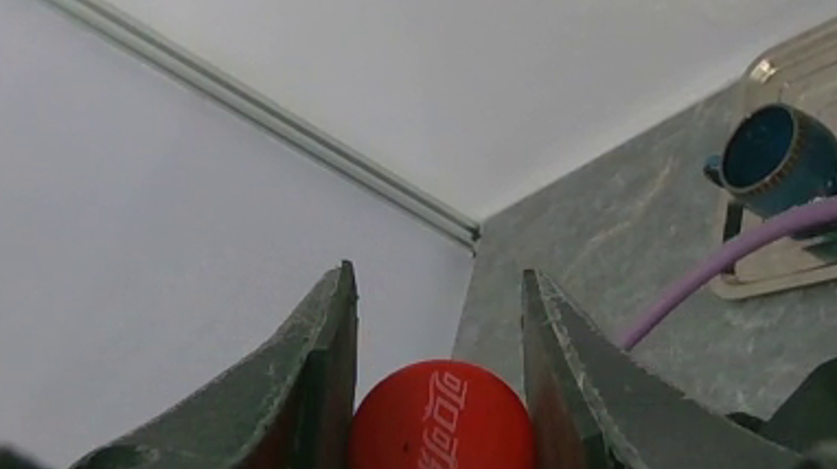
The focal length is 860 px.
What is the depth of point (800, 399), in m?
0.27
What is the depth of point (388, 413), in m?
0.12
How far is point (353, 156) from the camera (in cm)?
112.2
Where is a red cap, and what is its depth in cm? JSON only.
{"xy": [441, 454], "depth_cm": 12.1}
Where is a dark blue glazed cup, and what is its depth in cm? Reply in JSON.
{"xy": [781, 161], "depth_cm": 66.7}
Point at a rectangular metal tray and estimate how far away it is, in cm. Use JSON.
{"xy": [831, 71], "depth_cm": 72.5}
